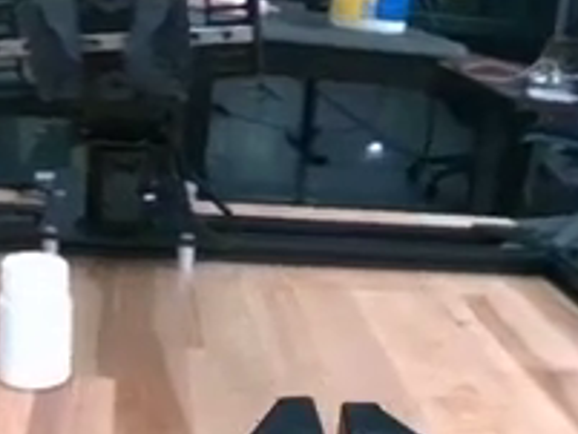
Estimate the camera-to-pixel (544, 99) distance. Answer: 2.57 meters
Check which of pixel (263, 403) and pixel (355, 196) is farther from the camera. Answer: Pixel (355, 196)
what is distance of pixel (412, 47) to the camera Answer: 1.32 meters
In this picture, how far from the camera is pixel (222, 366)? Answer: 0.57 meters
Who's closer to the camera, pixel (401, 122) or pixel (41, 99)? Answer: Pixel (41, 99)
